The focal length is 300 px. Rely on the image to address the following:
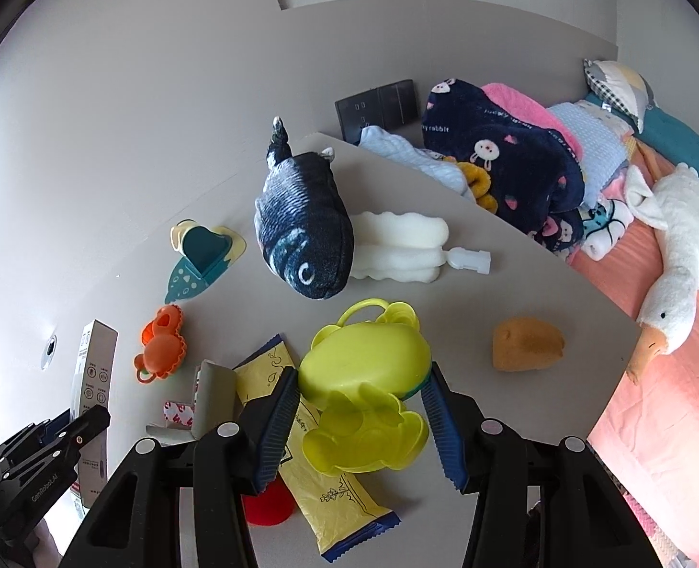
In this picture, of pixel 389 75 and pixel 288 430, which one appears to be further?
pixel 389 75

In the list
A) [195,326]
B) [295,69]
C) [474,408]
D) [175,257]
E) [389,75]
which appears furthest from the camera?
[389,75]

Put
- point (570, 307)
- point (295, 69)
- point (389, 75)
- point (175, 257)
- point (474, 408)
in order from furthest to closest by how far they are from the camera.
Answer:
point (389, 75)
point (295, 69)
point (175, 257)
point (570, 307)
point (474, 408)

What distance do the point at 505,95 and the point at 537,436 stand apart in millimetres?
525

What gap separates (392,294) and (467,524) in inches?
6.42

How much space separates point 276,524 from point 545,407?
0.17 metres

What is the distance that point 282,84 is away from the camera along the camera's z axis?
35.0cm

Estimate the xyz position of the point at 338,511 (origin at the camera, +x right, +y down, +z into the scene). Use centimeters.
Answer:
(-0.7, 11.3, 11.5)

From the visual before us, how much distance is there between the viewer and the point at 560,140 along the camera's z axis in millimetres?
324

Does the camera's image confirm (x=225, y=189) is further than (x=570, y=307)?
Yes

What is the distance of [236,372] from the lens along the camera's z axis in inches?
7.15

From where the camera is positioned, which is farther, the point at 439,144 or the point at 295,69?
the point at 439,144

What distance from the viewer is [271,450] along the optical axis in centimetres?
7.5

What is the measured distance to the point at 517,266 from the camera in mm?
204

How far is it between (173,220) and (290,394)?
0.38m

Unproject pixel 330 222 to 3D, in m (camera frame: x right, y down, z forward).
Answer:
(-0.012, -0.037, 0.177)

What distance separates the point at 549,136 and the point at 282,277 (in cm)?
43.4

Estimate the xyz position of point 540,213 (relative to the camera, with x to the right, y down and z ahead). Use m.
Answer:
(0.262, -0.101, 0.337)

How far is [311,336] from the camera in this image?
8.11 inches

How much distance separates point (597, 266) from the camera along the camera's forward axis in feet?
1.52

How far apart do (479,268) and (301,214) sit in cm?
12.7

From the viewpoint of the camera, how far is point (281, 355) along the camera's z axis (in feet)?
0.64

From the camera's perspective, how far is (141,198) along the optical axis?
1.069ft
